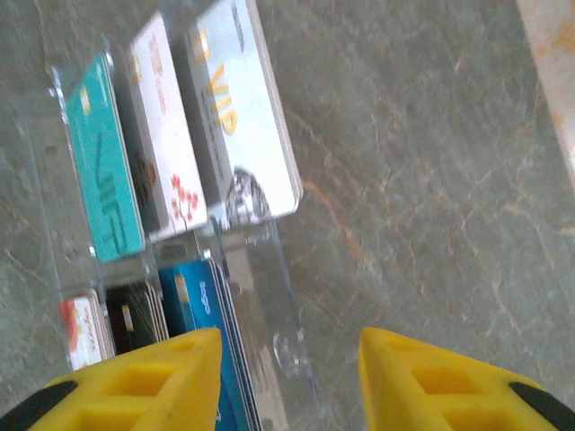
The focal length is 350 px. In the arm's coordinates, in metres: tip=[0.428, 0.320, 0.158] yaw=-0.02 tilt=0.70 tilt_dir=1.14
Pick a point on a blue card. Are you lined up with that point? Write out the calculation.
Blue card: at (205, 303)
Spot straight below the gripper: (221, 305)
Error right in the image ≈ -0.019 m
Error up in the image ≈ 0.008 m
Image right, in the arm's axes = (cos(yaw), sin(yaw)) = (cos(-0.02), sin(-0.02)) = (1.000, -0.020)
Image up, in the arm's axes = (-sin(yaw), cos(yaw)) = (0.020, 1.000)
Move = error right * image right + error up * image up = -0.019 * (1.000, -0.020) + 0.008 * (0.020, 1.000) = (-0.019, 0.008) m
New position = tip + move = (0.428, 0.320) + (-0.019, 0.008) = (0.409, 0.328) m
Distance to move = sqrt((-0.019)^2 + 0.008^2) = 0.021 m
Lined up (within 0.02 m)? 0.021 >= 0.02, so no
